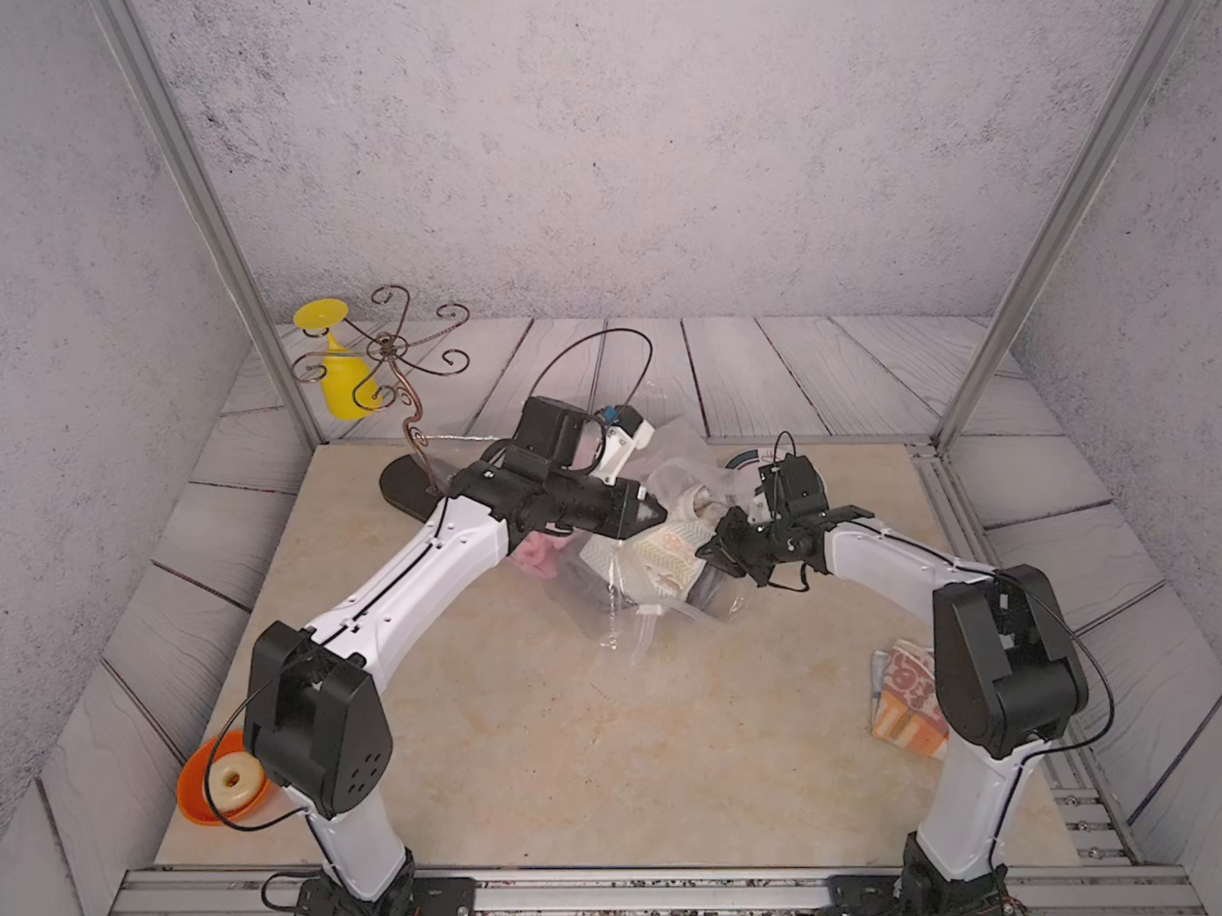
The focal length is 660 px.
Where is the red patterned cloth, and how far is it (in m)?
(905, 710), 0.872 m
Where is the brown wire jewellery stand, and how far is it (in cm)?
(381, 387), 85.7 cm
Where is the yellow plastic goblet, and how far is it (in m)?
(351, 388), 0.850 m
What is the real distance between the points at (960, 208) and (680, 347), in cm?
44.7
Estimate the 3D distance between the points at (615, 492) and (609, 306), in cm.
46.3
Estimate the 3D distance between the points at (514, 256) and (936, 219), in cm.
61.7
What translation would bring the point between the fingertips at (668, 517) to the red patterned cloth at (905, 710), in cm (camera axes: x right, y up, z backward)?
32.1, -25.7, -8.2
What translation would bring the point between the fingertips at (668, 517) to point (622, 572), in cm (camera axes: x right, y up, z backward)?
-5.3, -7.0, -4.0
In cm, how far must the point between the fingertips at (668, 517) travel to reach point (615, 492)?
10.3
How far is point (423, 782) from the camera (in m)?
0.847
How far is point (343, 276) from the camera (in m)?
1.021
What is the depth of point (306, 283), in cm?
102.7
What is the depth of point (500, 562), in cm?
59.6
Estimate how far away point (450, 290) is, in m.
1.044
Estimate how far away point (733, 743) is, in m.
0.878
